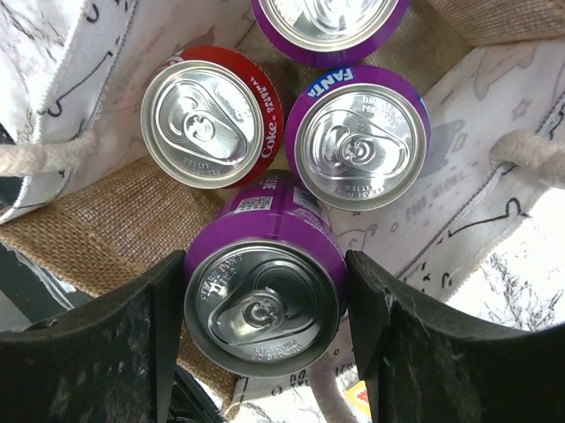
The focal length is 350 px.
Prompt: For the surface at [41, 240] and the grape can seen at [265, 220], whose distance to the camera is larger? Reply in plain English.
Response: The surface at [41, 240] lies farther out.

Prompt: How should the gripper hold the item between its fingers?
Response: Gently but firmly, to avoid denting it

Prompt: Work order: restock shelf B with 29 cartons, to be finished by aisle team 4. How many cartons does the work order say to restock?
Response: The work order says to restock 29 cartons.

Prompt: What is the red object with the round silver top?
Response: A Coke can

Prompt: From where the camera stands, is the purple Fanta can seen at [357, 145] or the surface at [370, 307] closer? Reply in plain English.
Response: The surface at [370, 307], I think.

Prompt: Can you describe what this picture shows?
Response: A black gripper holds a purple drink can over an open cloth bag with two more purple cans and a red one inside.

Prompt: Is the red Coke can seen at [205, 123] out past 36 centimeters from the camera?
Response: no

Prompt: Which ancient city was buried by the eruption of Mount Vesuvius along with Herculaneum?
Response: Pompeii was buried by the eruption in AD 79.

